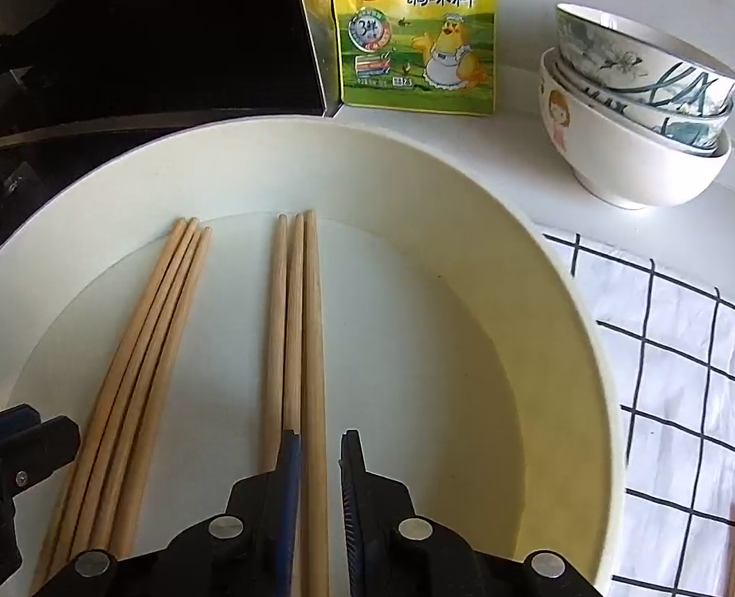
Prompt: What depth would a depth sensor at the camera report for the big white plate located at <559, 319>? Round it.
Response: Approximately 12 centimeters.

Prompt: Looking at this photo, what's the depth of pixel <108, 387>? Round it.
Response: Approximately 17 centimeters.

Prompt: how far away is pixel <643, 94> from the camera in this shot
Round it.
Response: Approximately 16 centimeters.

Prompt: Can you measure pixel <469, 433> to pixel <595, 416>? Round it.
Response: Approximately 6 centimeters.

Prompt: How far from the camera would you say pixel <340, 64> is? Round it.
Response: Approximately 31 centimeters.

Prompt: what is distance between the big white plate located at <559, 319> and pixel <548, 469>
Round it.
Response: Approximately 5 centimeters.

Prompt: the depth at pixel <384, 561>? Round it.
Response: Approximately 7 centimeters.

